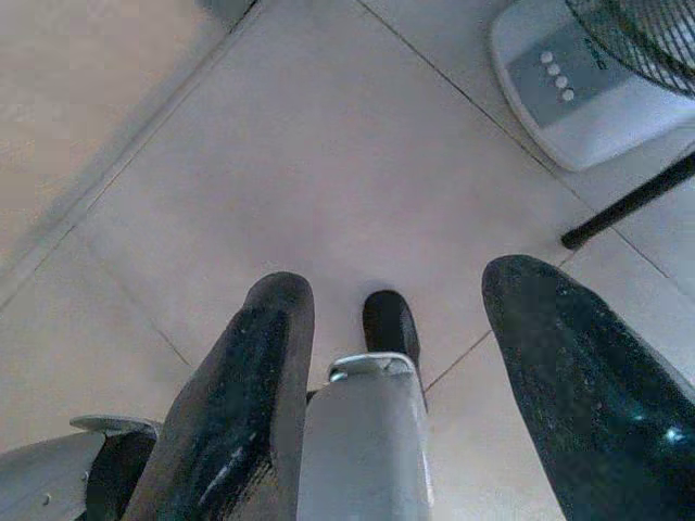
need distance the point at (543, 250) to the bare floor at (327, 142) It comes to 13.6 inches.
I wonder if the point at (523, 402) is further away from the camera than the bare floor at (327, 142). nope
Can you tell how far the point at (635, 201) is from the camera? It's 19.8 inches away.
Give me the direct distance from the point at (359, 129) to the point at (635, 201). The distance is about 14.4 inches.
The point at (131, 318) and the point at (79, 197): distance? My estimate is 8.3 inches.
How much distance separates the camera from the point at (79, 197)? It's 27.2 inches away.
